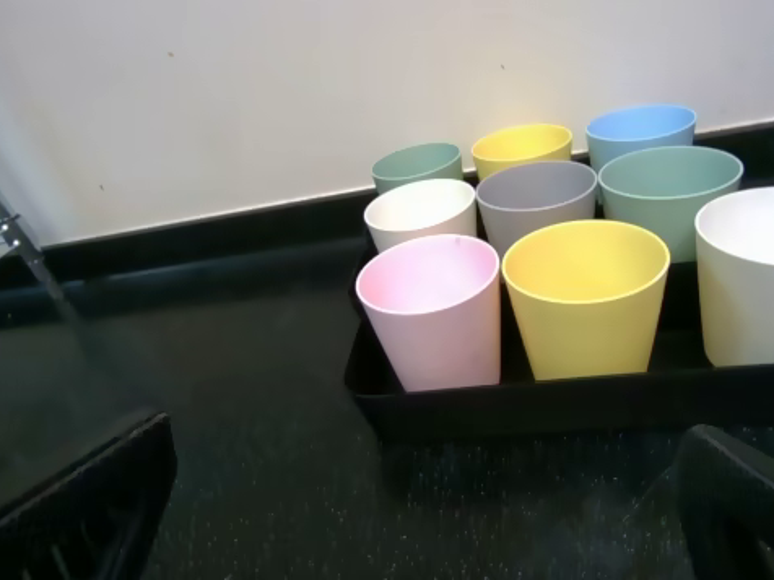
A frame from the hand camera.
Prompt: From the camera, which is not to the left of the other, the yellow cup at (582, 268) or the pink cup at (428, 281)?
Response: the yellow cup

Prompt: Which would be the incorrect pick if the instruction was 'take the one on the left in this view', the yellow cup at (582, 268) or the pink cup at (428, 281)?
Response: the yellow cup

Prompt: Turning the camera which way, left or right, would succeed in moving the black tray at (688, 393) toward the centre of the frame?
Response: right

